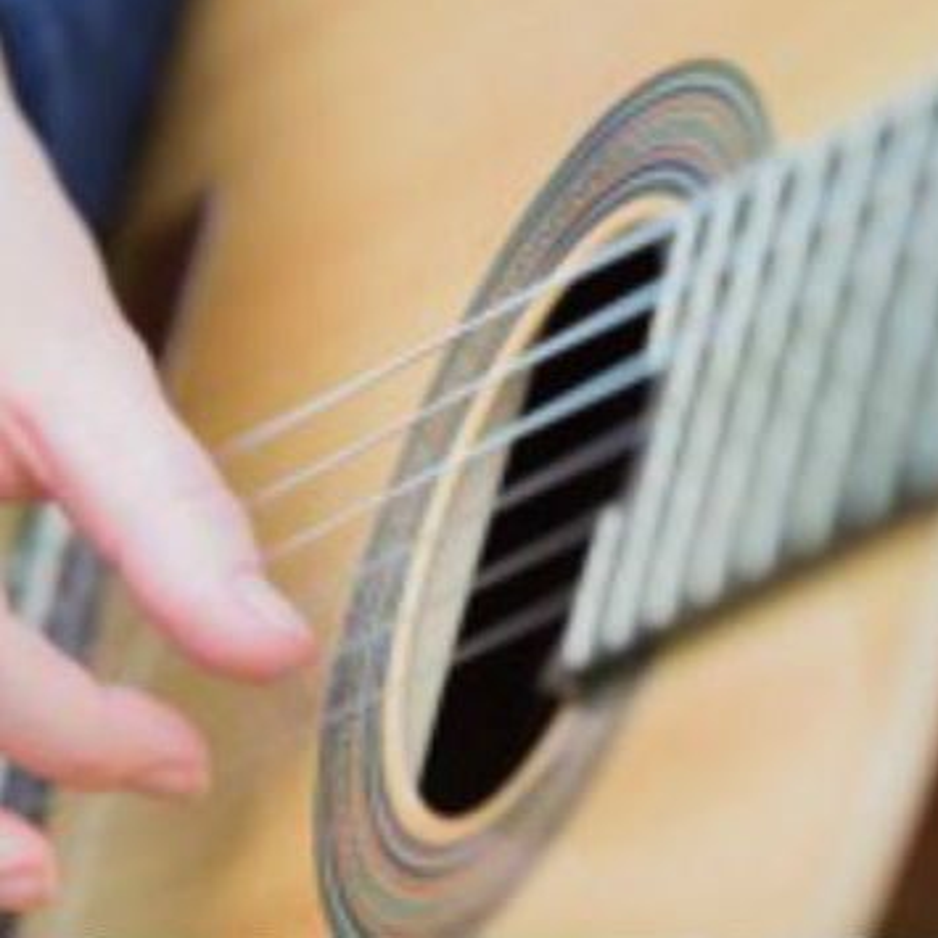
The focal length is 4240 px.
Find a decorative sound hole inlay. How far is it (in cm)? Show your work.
Position in the image: (505, 540)
Edge pixels: (379, 936), (656, 80)
Size in pixels = sqrt((656 - 379)^2 + (936 - 80)^2) = 900 px
Real size: about 12.7 cm
Depth = focal length * real size / size in pixels = 4240 * 12.7 / 900 = 59.8 cm
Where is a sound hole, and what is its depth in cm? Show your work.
Position in the image: (516, 535)
Edge pixels: (453, 815), (632, 254)
Size in pixels = sqrt((632 - 453)^2 + (815 - 254)^2) = 589 px
Real size: about 8.3 cm
Depth = focal length * real size / size in pixels = 4240 * 8.3 / 589 = 59.7 cm
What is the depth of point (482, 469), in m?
0.608
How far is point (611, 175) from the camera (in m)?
0.611
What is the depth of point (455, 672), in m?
0.600
